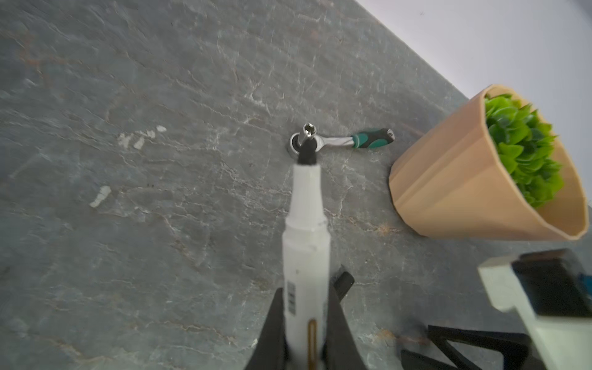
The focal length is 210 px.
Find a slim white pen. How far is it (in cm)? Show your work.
Position in the image: (307, 353)
Endpoints: (282, 255), (329, 255)
Size in the image = 329 - 282 = 47 px
Physical size ≈ 1.3 cm
Depth = focal length × physical size / size in the image = 210 × 1.3 / 47 = 5.8 cm
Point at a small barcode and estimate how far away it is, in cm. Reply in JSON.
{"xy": [290, 284], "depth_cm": 5.7}
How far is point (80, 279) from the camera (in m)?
0.142
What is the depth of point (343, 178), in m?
0.251
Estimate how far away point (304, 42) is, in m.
0.301
